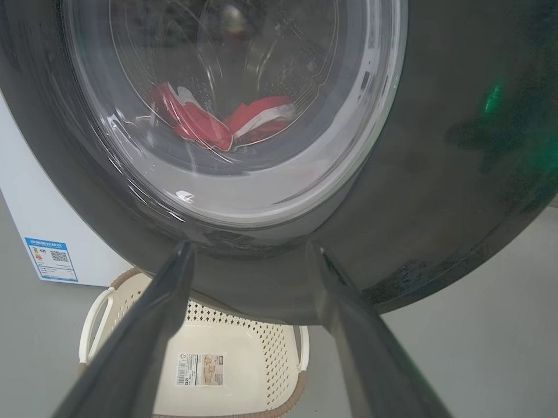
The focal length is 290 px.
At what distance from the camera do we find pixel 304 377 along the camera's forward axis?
381mm

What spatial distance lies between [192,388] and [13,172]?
42.9 cm

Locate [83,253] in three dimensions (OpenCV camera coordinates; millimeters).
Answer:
(-346, 81, 464)

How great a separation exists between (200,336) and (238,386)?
0.110 m

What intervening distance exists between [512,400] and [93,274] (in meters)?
0.875

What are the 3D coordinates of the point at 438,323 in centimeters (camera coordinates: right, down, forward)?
(37.9, 27.5, 71.6)

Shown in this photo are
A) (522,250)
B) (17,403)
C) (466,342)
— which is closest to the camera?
(17,403)

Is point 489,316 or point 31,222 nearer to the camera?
point 31,222

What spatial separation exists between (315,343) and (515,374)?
1.510 feet

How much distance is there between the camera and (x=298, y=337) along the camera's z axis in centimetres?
49.5

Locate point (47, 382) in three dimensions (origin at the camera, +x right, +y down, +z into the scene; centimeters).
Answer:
(-36.4, 27.7, 40.1)

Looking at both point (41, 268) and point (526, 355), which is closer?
point (41, 268)

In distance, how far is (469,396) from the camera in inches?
23.20

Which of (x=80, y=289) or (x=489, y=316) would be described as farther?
(x=489, y=316)

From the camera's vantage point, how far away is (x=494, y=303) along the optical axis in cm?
82.5

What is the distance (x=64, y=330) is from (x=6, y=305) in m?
0.129

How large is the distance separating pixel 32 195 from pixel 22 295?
25.6 cm

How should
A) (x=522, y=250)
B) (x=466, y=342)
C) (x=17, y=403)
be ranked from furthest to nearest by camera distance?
(x=522, y=250) → (x=466, y=342) → (x=17, y=403)

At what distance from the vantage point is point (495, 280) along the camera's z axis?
2.973 feet

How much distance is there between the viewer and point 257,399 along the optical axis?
0.463 m

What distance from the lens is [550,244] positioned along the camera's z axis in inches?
45.52

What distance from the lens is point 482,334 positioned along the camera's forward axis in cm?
72.5

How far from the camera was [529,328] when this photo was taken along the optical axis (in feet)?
2.553
